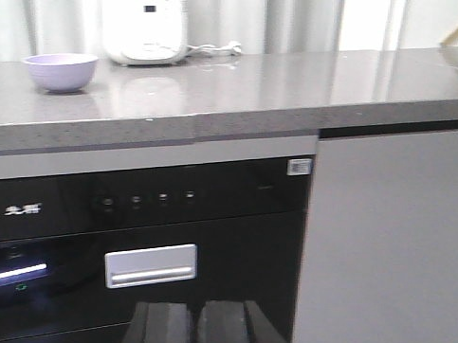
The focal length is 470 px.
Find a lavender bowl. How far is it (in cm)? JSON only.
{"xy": [61, 73], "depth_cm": 84.1}
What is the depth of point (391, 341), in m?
1.10
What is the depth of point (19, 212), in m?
0.77
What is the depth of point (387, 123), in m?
0.83
